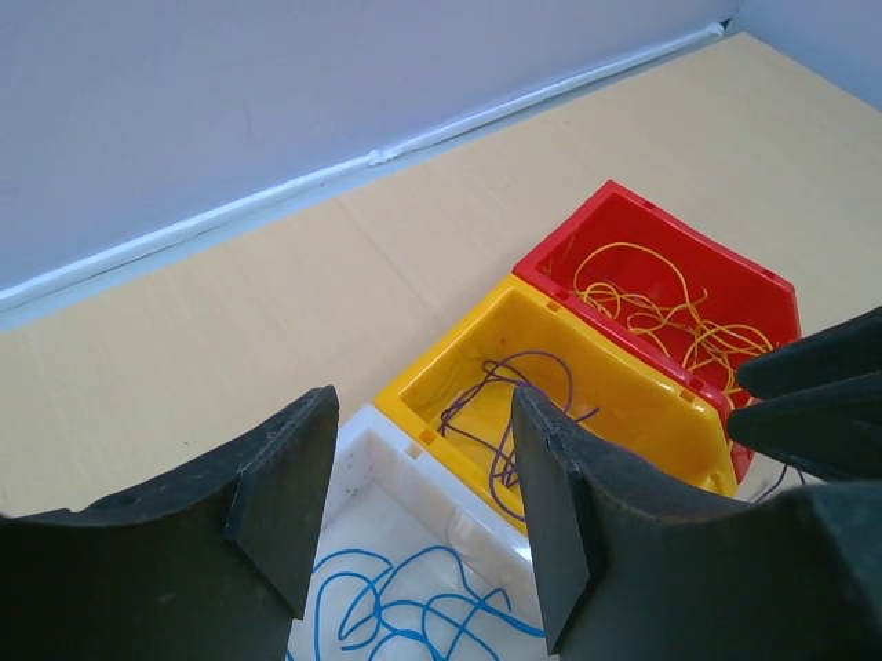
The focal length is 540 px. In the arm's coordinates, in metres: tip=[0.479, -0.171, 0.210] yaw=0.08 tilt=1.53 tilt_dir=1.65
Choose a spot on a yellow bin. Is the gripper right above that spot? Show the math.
Yellow bin: pixel (648, 413)
Where the gripper would land: (412, 566)
Error right in the image: about 0.132 m
Error up in the image: about 0.073 m
Image right, in the arm's axes = (cos(yaw), sin(yaw)) = (cos(0.08), sin(0.08)) = (0.997, 0.080)
Image up, in the arm's axes = (-sin(yaw), cos(yaw)) = (-0.080, 0.997)
Move = error right * image right + error up * image up = 0.132 * (0.997, 0.080) + 0.073 * (-0.080, 0.997) = (0.126, 0.083) m
Target = tip + move = (0.479, -0.171) + (0.126, 0.083) = (0.605, -0.088) m
Distance to move = sqrt(0.126^2 + 0.083^2) = 0.151 m
Lined up (within 0.02 m)? 0.151 >= 0.02, so no
